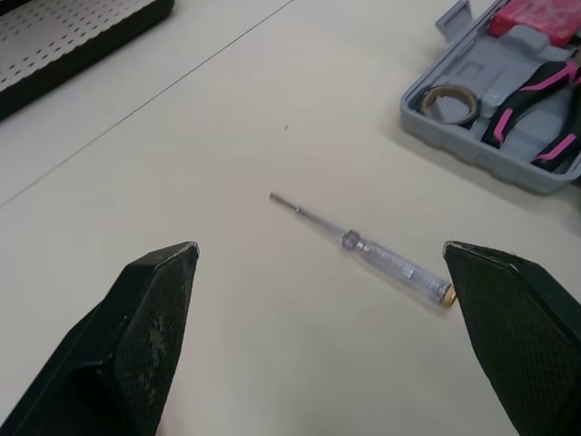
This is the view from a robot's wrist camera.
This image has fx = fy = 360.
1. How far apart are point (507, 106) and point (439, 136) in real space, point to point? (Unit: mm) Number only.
48
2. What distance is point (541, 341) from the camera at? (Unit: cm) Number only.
6.4
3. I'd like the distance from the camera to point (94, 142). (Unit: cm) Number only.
31.6
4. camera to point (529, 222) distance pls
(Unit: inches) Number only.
8.4
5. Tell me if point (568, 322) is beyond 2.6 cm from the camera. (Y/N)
Y
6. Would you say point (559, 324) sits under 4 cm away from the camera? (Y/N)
N
